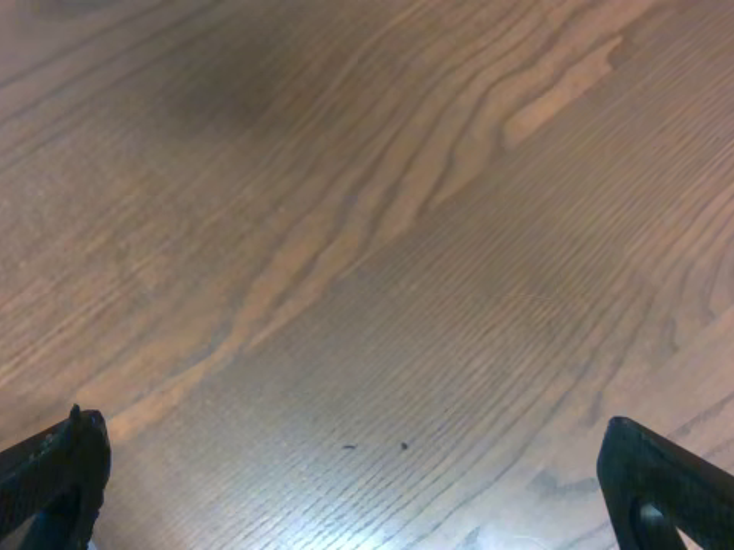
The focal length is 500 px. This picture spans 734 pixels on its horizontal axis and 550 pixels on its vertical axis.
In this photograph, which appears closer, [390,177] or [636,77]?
[390,177]

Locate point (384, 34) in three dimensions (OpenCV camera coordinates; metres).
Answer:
(0.012, -0.169, 0.346)

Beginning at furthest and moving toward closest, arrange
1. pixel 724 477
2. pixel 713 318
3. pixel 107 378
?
pixel 713 318
pixel 107 378
pixel 724 477

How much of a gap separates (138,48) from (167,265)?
15.1 cm

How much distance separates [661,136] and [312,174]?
248mm

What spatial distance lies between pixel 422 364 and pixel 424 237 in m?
0.084

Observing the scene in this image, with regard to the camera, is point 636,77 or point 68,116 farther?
point 636,77

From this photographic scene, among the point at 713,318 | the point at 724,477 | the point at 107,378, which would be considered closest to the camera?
the point at 724,477

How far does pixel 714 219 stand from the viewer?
0.352 metres

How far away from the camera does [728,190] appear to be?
35.5 cm

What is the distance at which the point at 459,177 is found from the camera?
340 millimetres

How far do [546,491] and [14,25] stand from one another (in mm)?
473

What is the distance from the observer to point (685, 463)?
75 millimetres

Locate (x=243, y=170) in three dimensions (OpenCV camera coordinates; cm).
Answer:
(-8.3, -7.0, 33.0)

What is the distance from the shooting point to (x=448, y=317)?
33.1 cm

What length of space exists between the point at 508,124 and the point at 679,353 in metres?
0.195

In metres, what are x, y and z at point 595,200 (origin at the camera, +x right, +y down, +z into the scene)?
(0.158, -0.051, 0.346)

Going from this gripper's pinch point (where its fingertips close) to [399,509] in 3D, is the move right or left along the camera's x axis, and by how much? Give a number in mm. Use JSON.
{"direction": "right", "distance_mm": 24}

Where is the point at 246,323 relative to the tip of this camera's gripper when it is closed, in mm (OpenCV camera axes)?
(-75, -3, 226)

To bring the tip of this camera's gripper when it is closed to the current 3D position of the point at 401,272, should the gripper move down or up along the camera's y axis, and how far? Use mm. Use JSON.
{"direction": "up", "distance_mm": 36}

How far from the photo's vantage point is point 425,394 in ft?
1.067

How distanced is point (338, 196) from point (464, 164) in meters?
0.089

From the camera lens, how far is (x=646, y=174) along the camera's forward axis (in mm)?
351

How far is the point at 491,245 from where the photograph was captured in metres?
0.338

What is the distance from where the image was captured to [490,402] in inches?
12.91

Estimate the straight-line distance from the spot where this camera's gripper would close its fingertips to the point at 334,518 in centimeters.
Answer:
25.0

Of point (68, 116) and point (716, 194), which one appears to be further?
point (716, 194)
